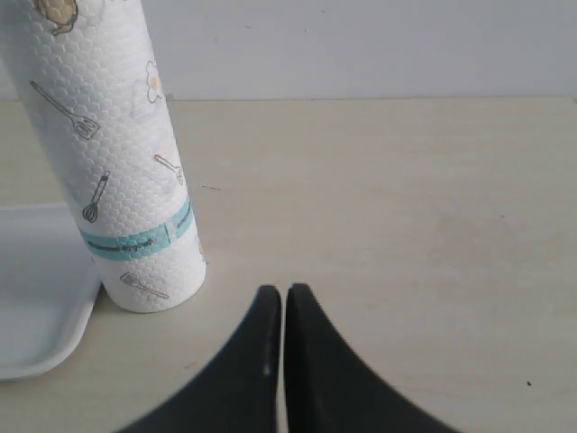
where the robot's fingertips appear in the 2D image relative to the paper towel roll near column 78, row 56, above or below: below
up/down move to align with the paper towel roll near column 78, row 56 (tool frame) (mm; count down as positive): -59
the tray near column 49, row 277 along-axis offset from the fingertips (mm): 232
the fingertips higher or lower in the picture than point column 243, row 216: lower
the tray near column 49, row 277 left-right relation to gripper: left
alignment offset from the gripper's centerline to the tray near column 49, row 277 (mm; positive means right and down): -198, 123
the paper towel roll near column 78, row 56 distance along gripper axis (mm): 140
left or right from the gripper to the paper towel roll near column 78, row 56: left
